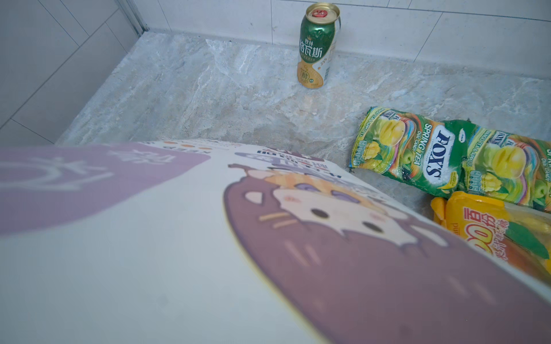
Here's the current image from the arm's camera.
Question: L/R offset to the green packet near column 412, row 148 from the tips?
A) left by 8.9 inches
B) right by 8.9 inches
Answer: B) right by 8.9 inches

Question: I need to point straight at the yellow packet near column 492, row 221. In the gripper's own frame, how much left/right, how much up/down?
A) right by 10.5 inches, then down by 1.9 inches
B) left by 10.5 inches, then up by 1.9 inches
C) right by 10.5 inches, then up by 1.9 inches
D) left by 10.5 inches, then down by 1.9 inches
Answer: A) right by 10.5 inches, then down by 1.9 inches

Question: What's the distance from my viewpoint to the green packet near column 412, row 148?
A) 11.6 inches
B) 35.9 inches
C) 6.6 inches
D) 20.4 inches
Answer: A) 11.6 inches

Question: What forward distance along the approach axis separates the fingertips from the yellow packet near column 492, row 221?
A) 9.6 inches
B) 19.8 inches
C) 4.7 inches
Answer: C) 4.7 inches

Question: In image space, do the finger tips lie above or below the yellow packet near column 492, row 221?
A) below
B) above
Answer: A) below

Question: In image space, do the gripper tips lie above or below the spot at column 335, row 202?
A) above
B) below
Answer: B) below

